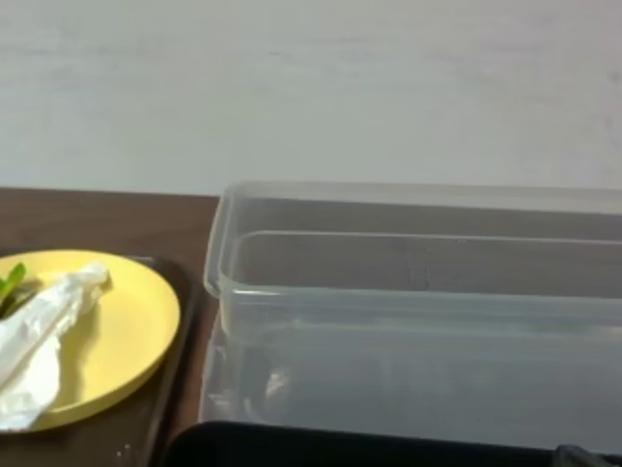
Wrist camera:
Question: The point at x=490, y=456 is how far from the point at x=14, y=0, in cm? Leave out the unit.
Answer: 53.8

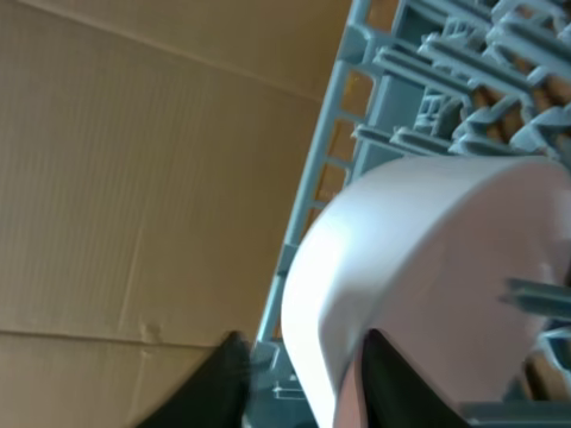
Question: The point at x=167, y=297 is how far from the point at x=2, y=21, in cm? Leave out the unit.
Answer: 36.2

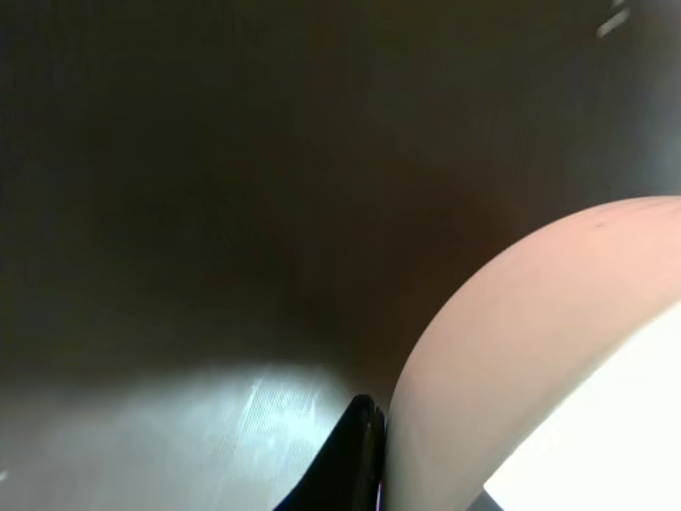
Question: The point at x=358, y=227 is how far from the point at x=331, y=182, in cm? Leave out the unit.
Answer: 1.2

